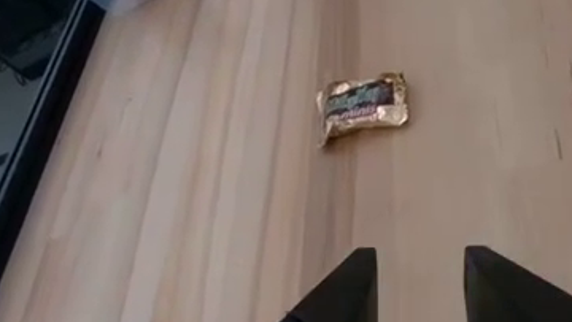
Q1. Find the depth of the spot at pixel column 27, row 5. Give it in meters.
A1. approximately 2.627 meters

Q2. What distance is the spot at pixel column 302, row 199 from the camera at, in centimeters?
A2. approximately 25.5 centimeters

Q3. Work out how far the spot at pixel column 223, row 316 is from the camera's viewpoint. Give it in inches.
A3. approximately 9.7 inches

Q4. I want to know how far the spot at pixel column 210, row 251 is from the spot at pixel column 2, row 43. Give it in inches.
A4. approximately 117.0 inches

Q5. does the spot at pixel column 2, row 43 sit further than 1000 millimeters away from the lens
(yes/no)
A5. yes

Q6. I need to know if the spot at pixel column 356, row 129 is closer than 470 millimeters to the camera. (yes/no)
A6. yes

